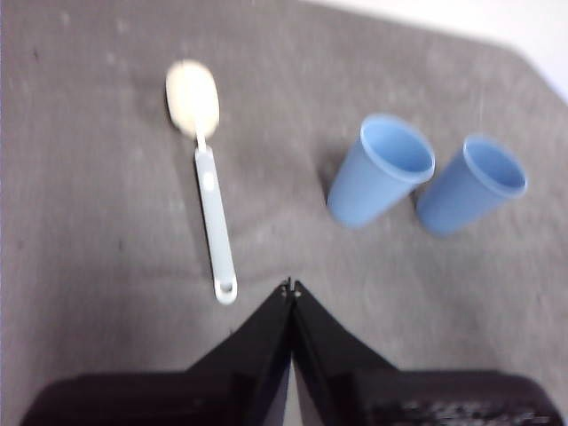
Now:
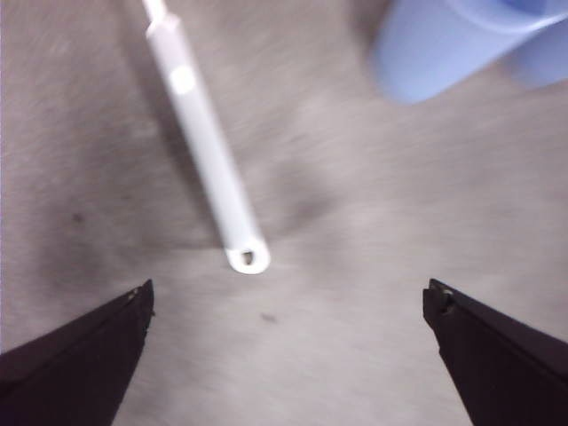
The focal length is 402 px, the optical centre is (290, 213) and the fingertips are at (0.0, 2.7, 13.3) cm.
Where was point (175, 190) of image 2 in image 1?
[187, 241]
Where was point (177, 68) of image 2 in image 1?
[207, 173]
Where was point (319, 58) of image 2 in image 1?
[295, 189]
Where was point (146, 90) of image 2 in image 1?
[182, 186]
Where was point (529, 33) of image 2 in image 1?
[414, 183]
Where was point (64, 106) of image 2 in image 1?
[131, 184]
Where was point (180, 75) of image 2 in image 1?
[208, 179]
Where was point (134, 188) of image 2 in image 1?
[162, 235]
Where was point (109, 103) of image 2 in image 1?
[159, 188]
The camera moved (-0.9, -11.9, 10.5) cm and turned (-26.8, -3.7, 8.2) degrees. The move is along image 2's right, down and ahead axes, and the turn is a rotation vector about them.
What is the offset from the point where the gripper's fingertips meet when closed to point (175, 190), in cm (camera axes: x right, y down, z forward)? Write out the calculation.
In image 1: (187, 241)
Lens distortion: small
Without the rotation = (187, 241) rotated by (26.8, 3.7, -8.2) degrees = (199, 60)
Parallax in y = 60 − 190 = -130 px
Pixels from centre = 60 − 213 = -153 px
Depth = (focal length × move down − pixels from centre × move ahead) ÷ parallax = (402 × (-11.9) − (-153) × 10.5) ÷ (-130) = (-4783.8 − (-1606.5)) ÷ (-130) = -3177.3 ÷ (-130) = 24.4 cm
Right of the camera = (x − centre x) × depth ÷ focal length = (175 − 290) × 24.4 ÷ 402 = -7.0 cm
Down from the camera = (y − centre y) × depth ÷ focal length = (190 − 213) × 24.4 ÷ 402 = -1.4 cm
Offset = (right, down, depth) − fingertips = (-7.0, -1.4, 24.4) − (0.0, 2.7, 13.3) = (-7.0, -4.1, 11.1) cm
Between the fingers? no
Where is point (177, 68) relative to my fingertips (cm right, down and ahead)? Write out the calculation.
In image 1: (207, 173)
Lens distortion: small
Without the rotation = (207, 173) rotated by (26.8, 3.7, -8.2) degrees = (202, -27)
Parallax in y = -27 − 68 = -95 px
Pixels from centre = -27 − 213 = -240 px
Depth = (focal length × move down − pixels from centre × move ahead) ÷ parallax = (402 × (-11.9) − (-240) × 10.5) ÷ (-95) = (-4783.8 − (-2520)) ÷ (-95) = -2263.8 ÷ (-95) = 23.8 cm
Right of the camera = (x − centre x) × depth ÷ focal length = (177 − 290) × 23.8 ÷ 402 = -6.7 cm
Down from the camera = (y − centre y) × depth ÷ focal length = (68 − 213) × 23.8 ÷ 402 = -8.6 cm
Offset = (right, down, depth) − fingertips = (-6.7, -8.6, 23.8) − (0.0, 2.7, 13.3) = (-6.7, -11.3, 10.5) cm
Between the fingers? no
